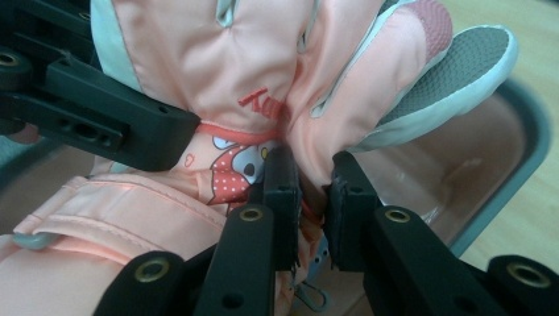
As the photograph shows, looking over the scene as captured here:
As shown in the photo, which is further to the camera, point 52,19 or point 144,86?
point 52,19

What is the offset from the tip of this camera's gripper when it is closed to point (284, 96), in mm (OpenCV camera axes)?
(-7, -26, -23)

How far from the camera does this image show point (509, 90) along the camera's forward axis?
5.52 inches

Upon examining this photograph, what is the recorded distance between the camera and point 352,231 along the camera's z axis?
76mm

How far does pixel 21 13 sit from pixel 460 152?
233 mm

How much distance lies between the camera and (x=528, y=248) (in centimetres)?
18.5

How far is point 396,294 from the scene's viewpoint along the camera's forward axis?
0.193 feet

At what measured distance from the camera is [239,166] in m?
0.090

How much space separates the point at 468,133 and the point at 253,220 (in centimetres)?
16.7

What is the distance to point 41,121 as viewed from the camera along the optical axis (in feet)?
0.259

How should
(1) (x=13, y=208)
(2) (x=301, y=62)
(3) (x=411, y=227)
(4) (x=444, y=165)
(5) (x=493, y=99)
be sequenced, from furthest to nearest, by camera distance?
(4) (x=444, y=165), (1) (x=13, y=208), (5) (x=493, y=99), (2) (x=301, y=62), (3) (x=411, y=227)

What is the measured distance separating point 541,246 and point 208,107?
0.227 metres

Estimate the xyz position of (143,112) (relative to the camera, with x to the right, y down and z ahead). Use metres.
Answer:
(-0.033, -0.011, 0.069)

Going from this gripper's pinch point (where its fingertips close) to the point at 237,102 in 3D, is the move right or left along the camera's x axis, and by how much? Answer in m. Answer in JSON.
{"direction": "left", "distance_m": 0.021}

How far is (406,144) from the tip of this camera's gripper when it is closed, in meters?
0.147

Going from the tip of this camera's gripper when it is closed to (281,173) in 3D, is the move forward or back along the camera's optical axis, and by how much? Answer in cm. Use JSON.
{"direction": "back", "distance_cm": 3.1}

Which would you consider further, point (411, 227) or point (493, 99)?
point (493, 99)

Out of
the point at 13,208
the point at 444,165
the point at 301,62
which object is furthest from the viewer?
the point at 444,165

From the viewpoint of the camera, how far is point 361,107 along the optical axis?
0.272 feet

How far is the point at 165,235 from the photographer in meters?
0.073

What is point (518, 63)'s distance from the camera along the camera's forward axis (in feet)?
0.834

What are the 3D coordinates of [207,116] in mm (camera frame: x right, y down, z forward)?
(-21, -12, 86)

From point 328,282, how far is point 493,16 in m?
0.305

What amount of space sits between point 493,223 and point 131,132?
0.747 ft

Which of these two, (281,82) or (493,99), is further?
(493,99)

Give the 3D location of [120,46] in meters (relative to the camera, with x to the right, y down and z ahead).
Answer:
(-0.043, -0.030, 0.078)

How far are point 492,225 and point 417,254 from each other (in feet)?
0.606
